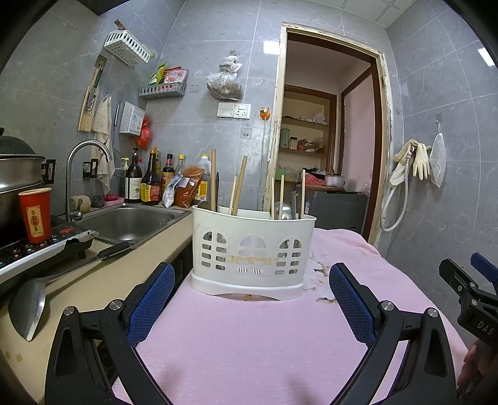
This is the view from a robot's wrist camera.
So which is further, the white utensil holder located at 249,252 or the doorway located at 293,99?
doorway

Find the true width of the white utensil holder located at 249,252. Use meters. Round it. Leave out the unit.
0.17

